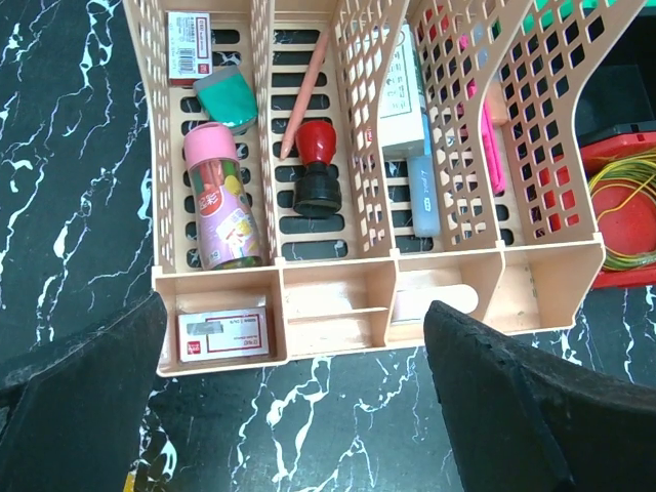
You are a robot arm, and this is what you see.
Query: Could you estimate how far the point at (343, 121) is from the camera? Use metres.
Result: around 0.412 metres
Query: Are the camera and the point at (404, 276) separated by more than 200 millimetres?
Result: yes
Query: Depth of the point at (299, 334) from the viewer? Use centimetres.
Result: around 35.0 centimetres
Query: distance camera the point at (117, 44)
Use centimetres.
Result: around 39.7 centimetres
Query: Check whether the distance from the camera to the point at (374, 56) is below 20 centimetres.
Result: no
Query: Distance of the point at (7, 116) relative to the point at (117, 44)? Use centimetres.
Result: around 11.6 centimetres
